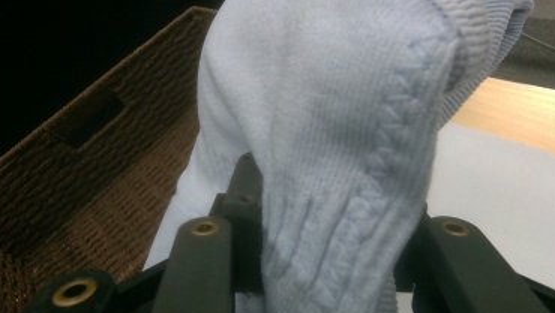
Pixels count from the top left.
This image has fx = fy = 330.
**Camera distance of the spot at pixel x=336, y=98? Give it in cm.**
about 7 centimeters

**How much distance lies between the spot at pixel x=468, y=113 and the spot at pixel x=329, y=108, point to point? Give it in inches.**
about 14 inches

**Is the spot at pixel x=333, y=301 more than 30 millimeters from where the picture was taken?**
yes

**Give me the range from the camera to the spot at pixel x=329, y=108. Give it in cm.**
about 7 centimeters

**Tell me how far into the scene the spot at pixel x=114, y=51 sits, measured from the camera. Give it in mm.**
about 430 millimeters

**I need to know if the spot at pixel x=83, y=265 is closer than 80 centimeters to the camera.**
yes

